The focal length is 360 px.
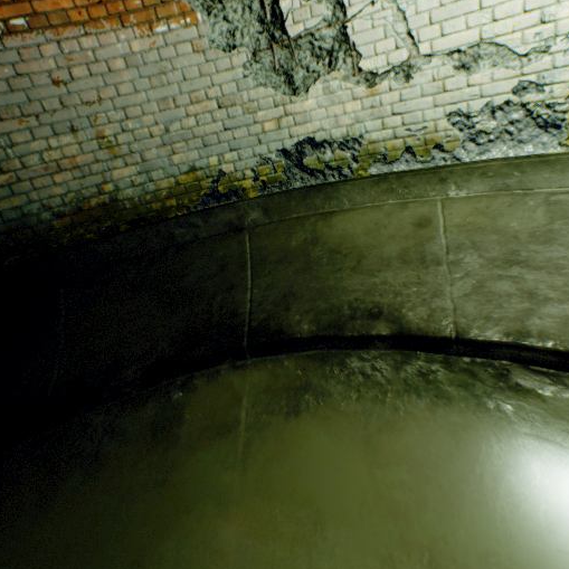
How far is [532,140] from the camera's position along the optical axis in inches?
99.8

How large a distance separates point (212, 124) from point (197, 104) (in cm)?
21

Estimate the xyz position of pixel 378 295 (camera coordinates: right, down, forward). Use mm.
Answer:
(634, 65, 2433)

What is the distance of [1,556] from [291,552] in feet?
4.06

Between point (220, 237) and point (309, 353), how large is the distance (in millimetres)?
1557

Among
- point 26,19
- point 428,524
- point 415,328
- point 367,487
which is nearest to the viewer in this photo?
point 428,524

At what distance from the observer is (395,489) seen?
4.75 feet

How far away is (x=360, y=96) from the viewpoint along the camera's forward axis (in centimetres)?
285

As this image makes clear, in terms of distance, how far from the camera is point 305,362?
2.22 meters

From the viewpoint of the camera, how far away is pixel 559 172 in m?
2.46

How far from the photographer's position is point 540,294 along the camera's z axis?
6.73 feet

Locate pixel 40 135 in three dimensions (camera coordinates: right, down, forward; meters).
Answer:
(-2.01, -1.23, 2.85)

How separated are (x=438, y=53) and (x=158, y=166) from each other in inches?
97.2

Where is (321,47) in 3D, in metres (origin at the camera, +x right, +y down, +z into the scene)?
(0.30, -1.90, 2.74)

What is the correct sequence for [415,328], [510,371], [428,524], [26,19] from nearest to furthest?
[428,524]
[510,371]
[415,328]
[26,19]

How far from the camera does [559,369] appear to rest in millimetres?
1766

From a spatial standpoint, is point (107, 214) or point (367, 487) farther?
point (107, 214)

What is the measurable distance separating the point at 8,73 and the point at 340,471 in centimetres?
353

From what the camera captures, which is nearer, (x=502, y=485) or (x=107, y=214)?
(x=502, y=485)

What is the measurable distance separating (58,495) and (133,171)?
2492mm

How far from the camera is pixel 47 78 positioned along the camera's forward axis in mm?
2721

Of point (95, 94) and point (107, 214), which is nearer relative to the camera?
point (95, 94)

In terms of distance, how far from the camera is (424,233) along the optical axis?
2.75 m
